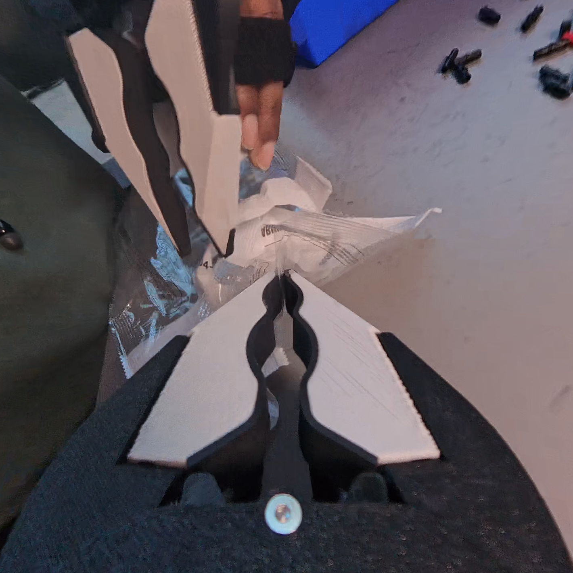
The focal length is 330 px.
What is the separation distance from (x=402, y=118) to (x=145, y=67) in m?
0.161

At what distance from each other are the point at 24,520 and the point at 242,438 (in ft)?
0.126

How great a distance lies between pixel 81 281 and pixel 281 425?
200 mm

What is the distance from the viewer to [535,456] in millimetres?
123

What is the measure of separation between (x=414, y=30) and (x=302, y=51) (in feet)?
0.288

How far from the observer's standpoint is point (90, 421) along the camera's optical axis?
0.069 meters

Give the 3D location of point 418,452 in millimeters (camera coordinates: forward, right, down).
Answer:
(63, 26, 34)

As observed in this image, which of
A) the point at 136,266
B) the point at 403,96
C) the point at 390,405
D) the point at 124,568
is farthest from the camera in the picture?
the point at 136,266

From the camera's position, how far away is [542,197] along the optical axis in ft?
0.546

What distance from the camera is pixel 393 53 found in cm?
26.0

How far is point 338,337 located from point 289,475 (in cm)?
10.1

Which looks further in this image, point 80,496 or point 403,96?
point 403,96

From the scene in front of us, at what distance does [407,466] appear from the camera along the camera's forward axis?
61mm

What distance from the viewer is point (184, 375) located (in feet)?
0.266

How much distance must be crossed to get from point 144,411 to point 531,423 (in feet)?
0.478

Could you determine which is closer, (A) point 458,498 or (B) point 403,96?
(A) point 458,498

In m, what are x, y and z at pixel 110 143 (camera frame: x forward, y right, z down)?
(0.162, -0.085, -0.068)

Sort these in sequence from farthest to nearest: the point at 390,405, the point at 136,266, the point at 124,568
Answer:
the point at 136,266, the point at 390,405, the point at 124,568

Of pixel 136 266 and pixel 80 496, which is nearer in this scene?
pixel 80 496

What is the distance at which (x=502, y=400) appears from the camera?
13.5cm

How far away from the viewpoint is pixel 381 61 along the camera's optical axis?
26.2 cm

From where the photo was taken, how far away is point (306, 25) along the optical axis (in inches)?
10.24

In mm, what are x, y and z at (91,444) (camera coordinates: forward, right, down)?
(64, -39, 33)
